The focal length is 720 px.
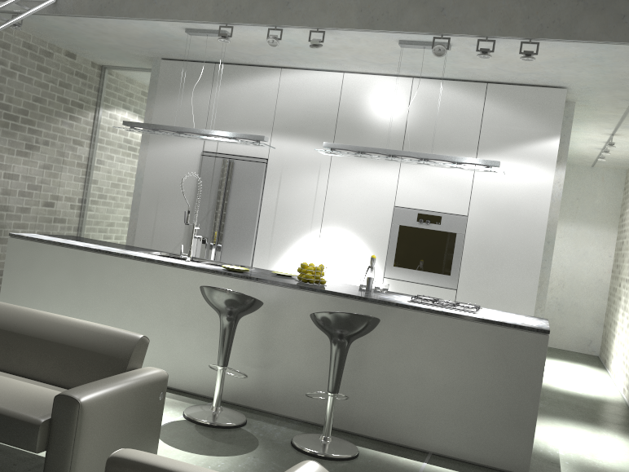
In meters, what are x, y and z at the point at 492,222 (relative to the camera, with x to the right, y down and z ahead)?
(1.65, -0.12, 6.79)

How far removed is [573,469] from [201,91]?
505cm

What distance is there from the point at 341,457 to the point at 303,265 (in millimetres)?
1576

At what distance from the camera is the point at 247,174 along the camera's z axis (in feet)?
24.5

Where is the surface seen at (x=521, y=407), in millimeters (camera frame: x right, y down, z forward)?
(1361, 1124, 4862)

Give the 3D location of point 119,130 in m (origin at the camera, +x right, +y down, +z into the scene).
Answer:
(-2.39, -1.29, 8.72)

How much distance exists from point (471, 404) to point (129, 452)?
2942 millimetres

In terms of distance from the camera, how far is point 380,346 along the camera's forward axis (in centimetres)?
514

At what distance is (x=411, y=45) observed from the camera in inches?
228

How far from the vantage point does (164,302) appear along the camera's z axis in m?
5.64

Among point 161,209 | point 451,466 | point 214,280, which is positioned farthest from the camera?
point 161,209

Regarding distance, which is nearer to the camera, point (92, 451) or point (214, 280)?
point (92, 451)

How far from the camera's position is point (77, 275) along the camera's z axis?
5.88 metres

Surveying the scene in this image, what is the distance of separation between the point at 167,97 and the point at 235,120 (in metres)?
0.86

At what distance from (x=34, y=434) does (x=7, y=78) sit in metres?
5.22

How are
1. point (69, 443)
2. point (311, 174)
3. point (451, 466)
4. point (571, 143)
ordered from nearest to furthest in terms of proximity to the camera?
point (69, 443) < point (451, 466) < point (311, 174) < point (571, 143)

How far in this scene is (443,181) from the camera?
6928 mm

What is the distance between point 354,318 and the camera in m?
4.53

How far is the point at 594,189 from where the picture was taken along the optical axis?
11.9 metres

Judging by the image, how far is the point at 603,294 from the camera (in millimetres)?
11828

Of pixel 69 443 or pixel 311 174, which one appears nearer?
pixel 69 443

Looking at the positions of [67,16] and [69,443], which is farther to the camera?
[67,16]

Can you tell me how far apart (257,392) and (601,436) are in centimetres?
308
